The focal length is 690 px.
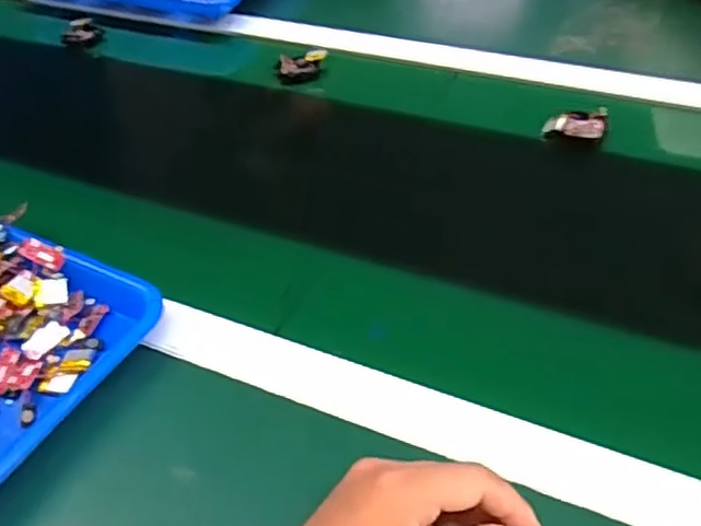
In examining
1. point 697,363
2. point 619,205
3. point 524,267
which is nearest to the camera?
point 697,363

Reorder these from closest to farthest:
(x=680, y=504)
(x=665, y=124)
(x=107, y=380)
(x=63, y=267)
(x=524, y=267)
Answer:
1. (x=680, y=504)
2. (x=107, y=380)
3. (x=63, y=267)
4. (x=665, y=124)
5. (x=524, y=267)

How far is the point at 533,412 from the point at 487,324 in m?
0.09

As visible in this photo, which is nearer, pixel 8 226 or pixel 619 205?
pixel 8 226

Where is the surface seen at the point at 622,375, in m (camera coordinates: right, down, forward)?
(0.225, 0.094, 0.578)

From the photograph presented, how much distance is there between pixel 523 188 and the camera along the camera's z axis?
1308mm

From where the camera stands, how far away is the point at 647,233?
3.910 ft

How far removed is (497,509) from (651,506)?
11.0cm

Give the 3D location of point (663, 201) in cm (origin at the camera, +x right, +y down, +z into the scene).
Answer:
(51.1, -9.9, 115.8)

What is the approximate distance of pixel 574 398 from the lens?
1.956 feet

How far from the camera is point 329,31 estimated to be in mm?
782

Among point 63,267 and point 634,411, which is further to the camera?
point 634,411

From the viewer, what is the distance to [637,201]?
119.2cm

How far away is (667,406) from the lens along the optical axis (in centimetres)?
55.7

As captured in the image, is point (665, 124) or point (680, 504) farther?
point (665, 124)

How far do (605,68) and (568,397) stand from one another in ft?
1.17

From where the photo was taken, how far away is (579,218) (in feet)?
4.17

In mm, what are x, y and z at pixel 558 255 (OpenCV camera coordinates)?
(386, -13, 1304)

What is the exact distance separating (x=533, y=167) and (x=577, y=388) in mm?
759

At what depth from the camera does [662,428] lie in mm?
557

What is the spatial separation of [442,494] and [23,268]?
0.34 meters

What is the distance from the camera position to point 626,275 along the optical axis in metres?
1.22
